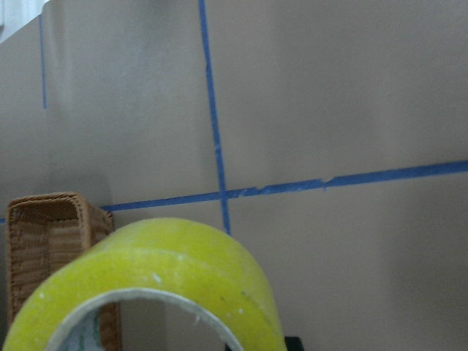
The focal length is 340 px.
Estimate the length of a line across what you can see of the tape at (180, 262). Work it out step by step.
Physical span ≈ 8.0 cm
Edge pixels: (41, 284), (268, 284)
Span in the image = 268 - 41 = 227 px
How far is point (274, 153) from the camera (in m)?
0.382
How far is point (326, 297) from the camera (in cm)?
34.6
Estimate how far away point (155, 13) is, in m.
0.492
